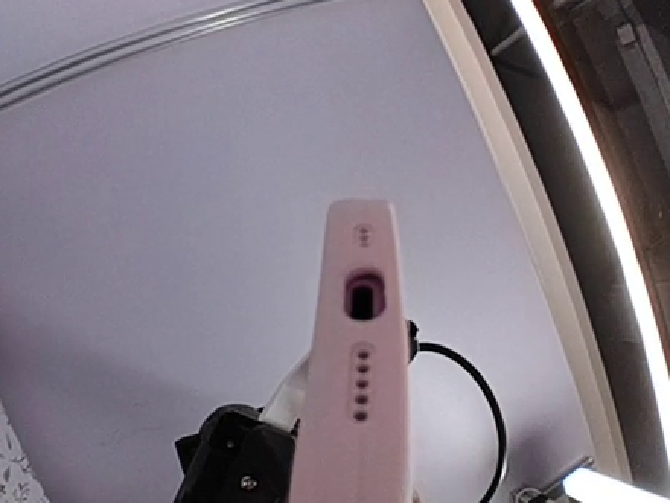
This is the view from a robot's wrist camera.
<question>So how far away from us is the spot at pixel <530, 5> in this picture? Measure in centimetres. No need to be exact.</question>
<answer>approximately 191 cm</answer>
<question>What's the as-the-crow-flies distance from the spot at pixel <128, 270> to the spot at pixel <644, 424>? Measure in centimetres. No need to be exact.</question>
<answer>approximately 301 cm</answer>
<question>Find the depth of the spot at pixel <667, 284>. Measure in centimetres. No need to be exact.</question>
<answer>approximately 228 cm</answer>
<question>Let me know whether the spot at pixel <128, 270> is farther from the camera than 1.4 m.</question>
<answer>no</answer>
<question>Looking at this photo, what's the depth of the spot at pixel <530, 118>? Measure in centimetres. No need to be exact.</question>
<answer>approximately 267 cm</answer>
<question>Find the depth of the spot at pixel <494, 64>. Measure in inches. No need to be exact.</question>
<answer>approximately 104 in</answer>
